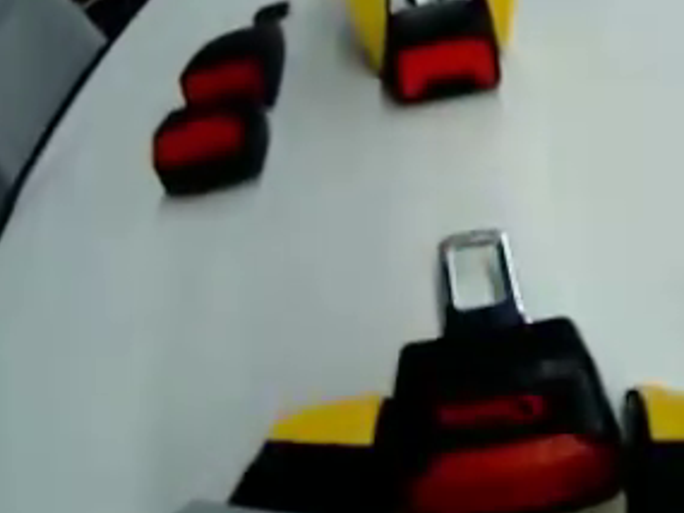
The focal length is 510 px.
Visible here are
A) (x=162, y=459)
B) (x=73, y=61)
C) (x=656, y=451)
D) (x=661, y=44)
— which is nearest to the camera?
(x=656, y=451)

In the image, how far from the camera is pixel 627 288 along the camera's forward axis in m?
0.138

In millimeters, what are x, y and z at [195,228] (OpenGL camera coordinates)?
(-64, 10, -212)

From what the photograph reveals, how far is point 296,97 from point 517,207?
0.141 meters

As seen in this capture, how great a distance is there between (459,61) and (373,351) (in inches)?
5.01

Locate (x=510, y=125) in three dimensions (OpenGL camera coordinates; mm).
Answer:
(70, 55, -200)

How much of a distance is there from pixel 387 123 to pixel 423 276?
88mm

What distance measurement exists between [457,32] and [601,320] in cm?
13.8

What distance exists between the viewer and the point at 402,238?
0.178 metres

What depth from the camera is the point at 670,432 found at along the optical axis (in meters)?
0.075

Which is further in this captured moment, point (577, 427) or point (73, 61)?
point (73, 61)

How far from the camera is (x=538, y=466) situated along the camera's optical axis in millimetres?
90

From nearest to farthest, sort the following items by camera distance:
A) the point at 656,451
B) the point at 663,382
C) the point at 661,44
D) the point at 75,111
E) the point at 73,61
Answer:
the point at 656,451
the point at 663,382
the point at 661,44
the point at 75,111
the point at 73,61

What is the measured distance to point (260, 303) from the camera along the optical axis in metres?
0.177

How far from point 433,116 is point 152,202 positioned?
0.140 metres

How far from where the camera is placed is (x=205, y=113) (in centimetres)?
20.8

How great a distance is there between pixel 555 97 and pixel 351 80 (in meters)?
0.107

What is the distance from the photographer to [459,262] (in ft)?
0.529

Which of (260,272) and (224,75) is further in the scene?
(224,75)

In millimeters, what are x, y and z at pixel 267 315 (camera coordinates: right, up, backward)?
(-26, -20, -173)

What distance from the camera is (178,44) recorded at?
365mm

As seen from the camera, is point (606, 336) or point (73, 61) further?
point (73, 61)

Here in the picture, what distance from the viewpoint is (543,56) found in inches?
8.97
